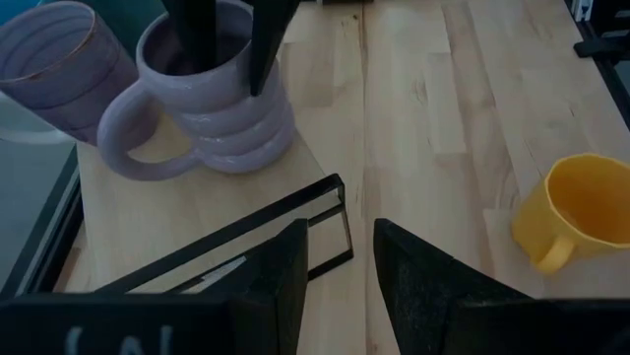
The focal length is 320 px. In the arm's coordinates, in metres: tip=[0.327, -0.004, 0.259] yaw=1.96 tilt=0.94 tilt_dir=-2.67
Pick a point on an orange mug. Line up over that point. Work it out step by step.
Orange mug: pixel (558, 216)
Where the gripper would land: (359, 337)
Offset right in the picture ≈ 0.174 m
Offset up in the picture ≈ 0.076 m
Picture right, in the arm's axes = (cos(yaw), sin(yaw)) = (cos(1.96), sin(1.96)) = (-0.379, 0.925)
Picture up, in the arm's axes = (-sin(yaw), cos(yaw)) = (-0.925, -0.379)
Move = offset right × picture right + offset up × picture up = 0.174 × (-0.379, 0.925) + 0.076 × (-0.925, -0.379) = (-0.136, 0.132) m
Target = tip + move = (0.327, -0.004) + (-0.136, 0.132) = (0.191, 0.128) m
Length of the move = √((-0.136)² + 0.132²) = 0.190 m
Lined up already (within 0.02 m)? 0.190 ≥ 0.02, so no
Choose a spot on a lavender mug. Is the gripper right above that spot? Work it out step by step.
Lavender mug: pixel (237, 124)
Where the gripper would land: (359, 337)
Offset right in the picture ≈ -0.067 m
Offset up in the picture ≈ 0.099 m
Picture right, in the arm's axes = (cos(yaw), sin(yaw)) = (cos(1.96), sin(1.96)) = (-0.379, 0.925)
Picture up, in the arm's axes = (-sin(yaw), cos(yaw)) = (-0.925, -0.379)
Move = offset right × picture right + offset up × picture up = -0.067 × (-0.379, 0.925) + 0.099 × (-0.925, -0.379) = (-0.066, -0.099) m
Target = tip + move = (0.327, -0.004) + (-0.066, -0.099) = (0.261, -0.103) m
Length of the move = √((-0.066)² + (-0.099)²) = 0.119 m
Lined up (within 0.02 m)? 0.119 ≥ 0.02, so no
